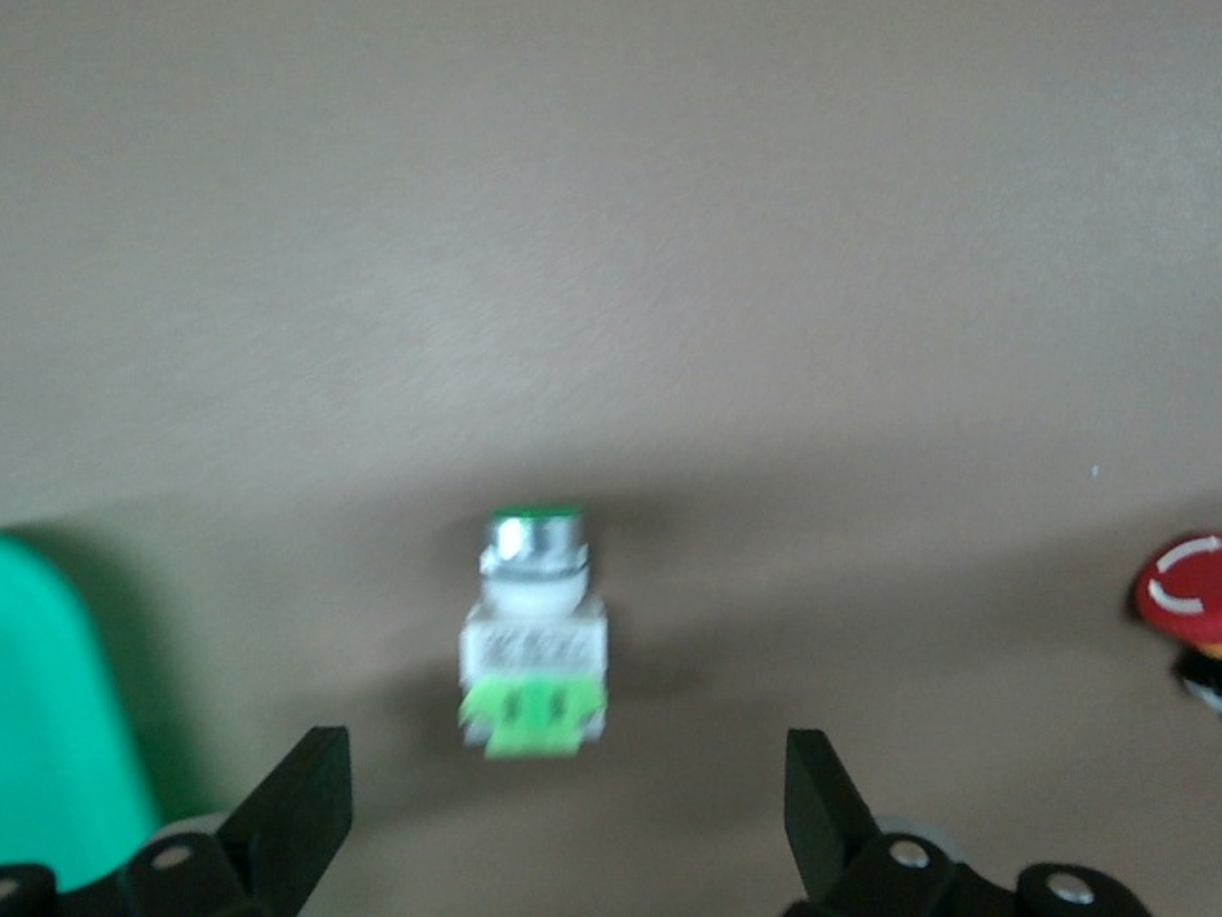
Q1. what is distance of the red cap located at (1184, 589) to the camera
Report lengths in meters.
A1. Around 0.211m

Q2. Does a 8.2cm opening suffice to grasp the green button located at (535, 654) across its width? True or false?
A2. True

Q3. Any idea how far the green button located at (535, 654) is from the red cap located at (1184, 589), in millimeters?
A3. Around 186mm

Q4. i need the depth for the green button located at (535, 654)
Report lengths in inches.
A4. Around 7.2in

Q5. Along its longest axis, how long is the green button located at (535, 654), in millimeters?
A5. Around 61mm

